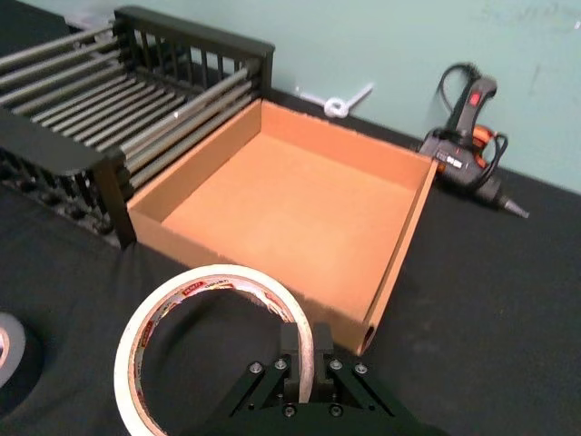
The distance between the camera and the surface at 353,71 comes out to 43.0 cm.
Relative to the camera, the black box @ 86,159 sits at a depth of 22.6 cm.
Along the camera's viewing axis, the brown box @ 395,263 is 25.0 cm out.
